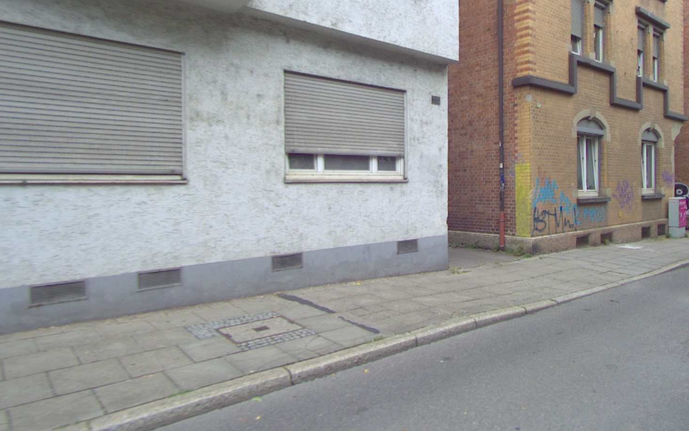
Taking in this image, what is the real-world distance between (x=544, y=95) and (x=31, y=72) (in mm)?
10064

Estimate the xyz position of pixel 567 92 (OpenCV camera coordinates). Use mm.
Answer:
(5679, -3012, 11528)

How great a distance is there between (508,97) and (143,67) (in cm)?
844

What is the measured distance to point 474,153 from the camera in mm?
11954

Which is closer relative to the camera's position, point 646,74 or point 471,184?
point 471,184

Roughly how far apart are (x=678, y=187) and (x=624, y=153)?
15.1 ft

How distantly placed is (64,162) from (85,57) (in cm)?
113

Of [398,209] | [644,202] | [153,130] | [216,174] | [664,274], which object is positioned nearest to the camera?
[153,130]

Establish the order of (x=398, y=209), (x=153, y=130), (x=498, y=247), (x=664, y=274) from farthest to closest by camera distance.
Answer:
1. (x=498, y=247)
2. (x=664, y=274)
3. (x=398, y=209)
4. (x=153, y=130)

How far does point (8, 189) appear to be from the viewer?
15.9ft

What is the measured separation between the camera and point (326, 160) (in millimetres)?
7278

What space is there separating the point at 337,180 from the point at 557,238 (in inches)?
266

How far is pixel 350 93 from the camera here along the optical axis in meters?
7.41

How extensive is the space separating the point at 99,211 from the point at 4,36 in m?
1.88

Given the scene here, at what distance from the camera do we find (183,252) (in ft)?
19.5

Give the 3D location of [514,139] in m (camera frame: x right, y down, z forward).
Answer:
(4.09, -1.76, 11.00)

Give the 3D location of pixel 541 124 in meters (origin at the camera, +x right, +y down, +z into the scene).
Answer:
(4.68, -2.08, 10.82)

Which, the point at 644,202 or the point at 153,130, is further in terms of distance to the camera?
the point at 644,202

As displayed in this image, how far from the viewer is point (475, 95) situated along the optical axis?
11847mm

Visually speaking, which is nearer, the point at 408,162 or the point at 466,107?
the point at 408,162

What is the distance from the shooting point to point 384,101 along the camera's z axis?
7.84 meters

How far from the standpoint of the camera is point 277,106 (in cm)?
660

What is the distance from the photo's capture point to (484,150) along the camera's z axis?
11710 millimetres
